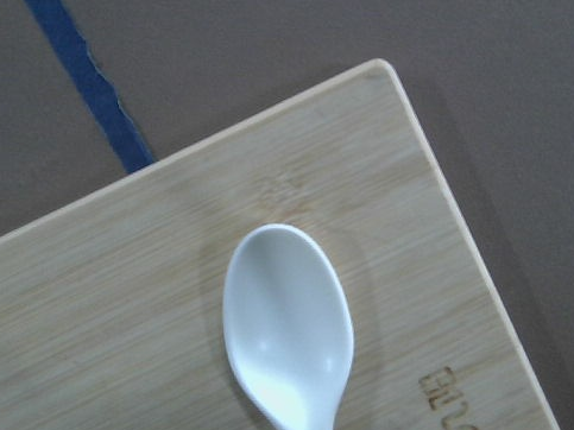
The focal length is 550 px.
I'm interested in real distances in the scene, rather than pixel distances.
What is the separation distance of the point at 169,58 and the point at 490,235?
11.1cm

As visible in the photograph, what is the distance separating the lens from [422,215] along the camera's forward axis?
153 mm

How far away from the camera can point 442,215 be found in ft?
0.502

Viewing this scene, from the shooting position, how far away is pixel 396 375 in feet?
0.511

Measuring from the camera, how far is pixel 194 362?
0.502 feet

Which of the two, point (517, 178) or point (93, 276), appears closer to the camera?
point (93, 276)

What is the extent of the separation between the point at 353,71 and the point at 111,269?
0.279 feet

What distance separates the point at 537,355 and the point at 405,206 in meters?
0.069

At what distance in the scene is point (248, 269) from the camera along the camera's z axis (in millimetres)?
147

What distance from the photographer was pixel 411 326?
155 mm

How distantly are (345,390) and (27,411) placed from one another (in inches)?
3.43

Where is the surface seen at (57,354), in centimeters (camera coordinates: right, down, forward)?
(-6.2, 3.8, 15.1)

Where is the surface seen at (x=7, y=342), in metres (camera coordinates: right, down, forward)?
(-0.076, 0.035, 0.150)

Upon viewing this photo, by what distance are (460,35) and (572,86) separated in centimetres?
3.8

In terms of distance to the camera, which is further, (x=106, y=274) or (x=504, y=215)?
(x=504, y=215)

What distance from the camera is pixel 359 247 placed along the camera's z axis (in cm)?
15.3

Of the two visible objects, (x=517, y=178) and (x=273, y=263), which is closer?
(x=273, y=263)

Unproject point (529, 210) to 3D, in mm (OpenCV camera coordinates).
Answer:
(75, -1, 171)

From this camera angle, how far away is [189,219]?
0.492 ft

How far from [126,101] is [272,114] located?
0.046 meters

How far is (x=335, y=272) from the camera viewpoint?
0.153 m
